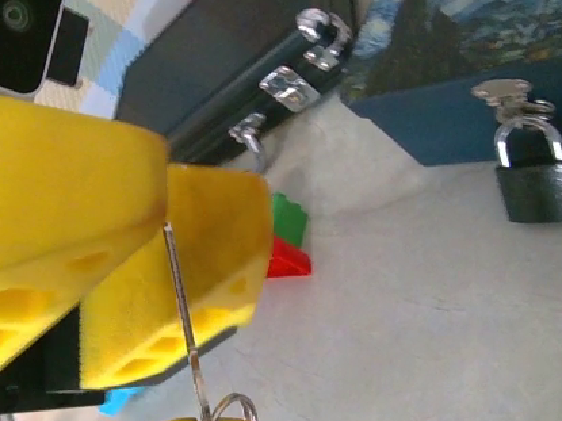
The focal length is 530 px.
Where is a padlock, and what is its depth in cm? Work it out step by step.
Pixel: (541, 194)
Edge pixels: (522, 117), (550, 221)
Size in the image = sqrt((550 - 522)^2 + (221 - 117)^2) = 108 px
Real size: about 4.9 cm
Distance = focal length * real size / size in the image = 530 * 4.9 / 108 = 24.0 cm
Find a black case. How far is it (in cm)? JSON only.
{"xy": [276, 11], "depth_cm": 40.1}
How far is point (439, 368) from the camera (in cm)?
25.9
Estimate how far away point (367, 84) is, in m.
0.271
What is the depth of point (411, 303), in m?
0.286
